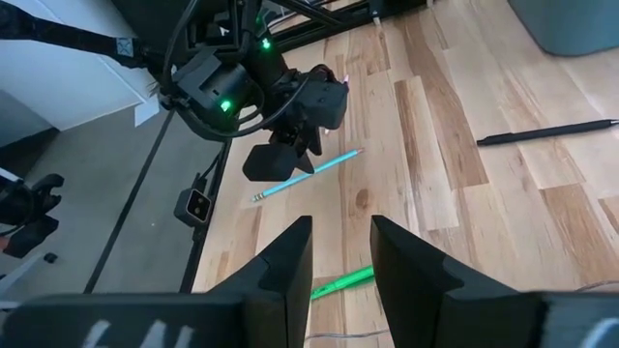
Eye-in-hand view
Which would a vertical shutter slit moving right-to-left across the frame expose first, the green pen at pixel <353, 279> or the black pen at pixel <504, 138>?
the black pen

Someone behind the camera has a finger on the black pen at pixel <504, 138>. Should I tell them to slide it left or right to reach the green pen at pixel <353, 279>?
left

